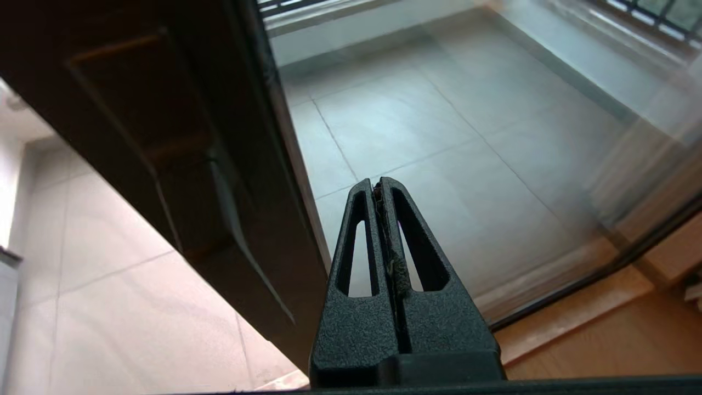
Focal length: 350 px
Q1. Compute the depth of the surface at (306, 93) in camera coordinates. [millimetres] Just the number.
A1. 1681

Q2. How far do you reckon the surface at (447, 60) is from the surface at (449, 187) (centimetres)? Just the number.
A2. 75.7

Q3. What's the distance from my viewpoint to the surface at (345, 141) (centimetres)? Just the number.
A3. 151.8

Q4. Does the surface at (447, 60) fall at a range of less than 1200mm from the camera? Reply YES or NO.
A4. NO

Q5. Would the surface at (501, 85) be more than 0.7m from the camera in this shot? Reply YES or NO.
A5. YES

